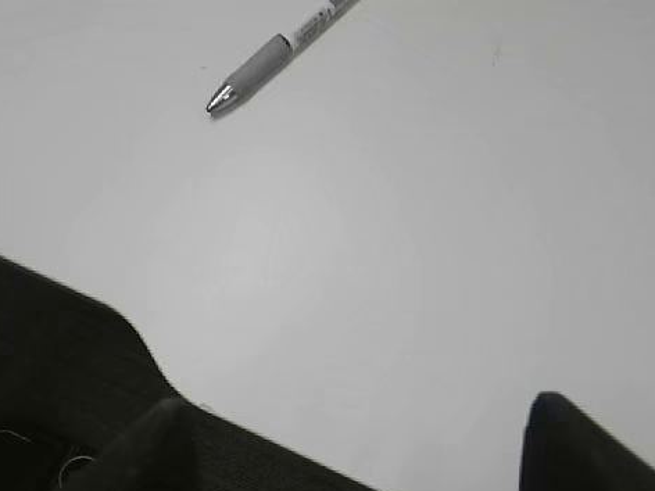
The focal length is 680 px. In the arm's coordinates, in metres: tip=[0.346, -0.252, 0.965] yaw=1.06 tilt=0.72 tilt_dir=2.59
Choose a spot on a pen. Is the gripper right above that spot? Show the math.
Pen: pixel (283, 47)
Where the gripper would land: (344, 488)
Gap right in the picture ~ -0.031 m
Gap up in the picture ~ 0.213 m
Picture right, in the arm's axes = (cos(yaw), sin(yaw)) = (cos(1.06), sin(1.06)) = (0.489, 0.872)
Picture up, in the arm's axes = (-sin(yaw), cos(yaw)) = (-0.872, 0.489)
Move = gap right * picture right + gap up * picture up = -0.031 * (0.489, 0.872) + 0.213 * (-0.872, 0.489) = (-0.201, 0.077) m
Target = tip + move = (0.346, -0.252) + (-0.201, 0.077) = (0.145, -0.175) m
Length of the move = sqrt((-0.201)**2 + 0.077**2) = 0.215 m
Lined up (within 0.02 m)? 0.215 >= 0.02, so no
